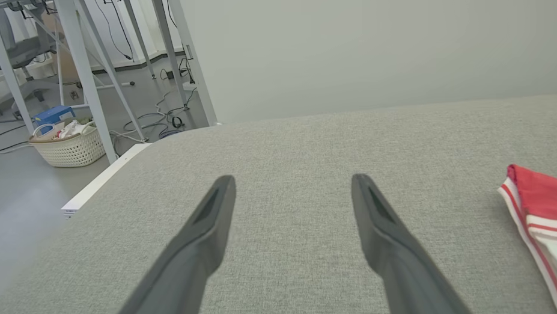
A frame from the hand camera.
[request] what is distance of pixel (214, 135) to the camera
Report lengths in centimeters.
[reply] 49.3 cm
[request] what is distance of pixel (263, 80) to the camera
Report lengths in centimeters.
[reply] 73.9 cm
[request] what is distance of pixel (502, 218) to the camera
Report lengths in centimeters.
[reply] 23.5 cm
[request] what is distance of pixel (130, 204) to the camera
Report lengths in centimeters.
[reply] 36.5 cm
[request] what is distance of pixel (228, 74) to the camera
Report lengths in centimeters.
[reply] 75.2 cm
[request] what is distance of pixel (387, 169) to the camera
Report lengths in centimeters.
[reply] 31.5 cm
